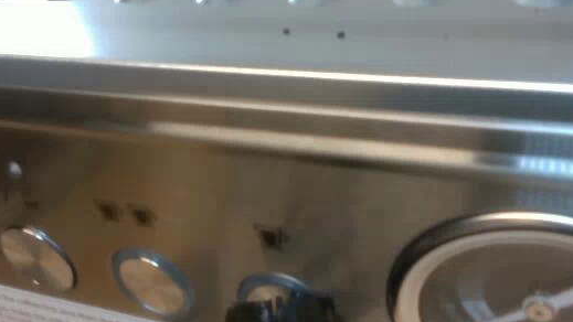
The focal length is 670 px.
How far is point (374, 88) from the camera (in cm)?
9.2
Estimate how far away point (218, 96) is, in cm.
10.2
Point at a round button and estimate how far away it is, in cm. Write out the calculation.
Location: (31, 251)
Endpoints: (9, 229), (69, 289)
Span in the image = √((69 − 9)² + (289 − 229)²) = 85 px
Physical span ≈ 1.9 cm
Depth = focal length × physical span / span in the image = 670 × 1.9 / 85 = 15.0 cm
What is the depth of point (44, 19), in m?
0.127
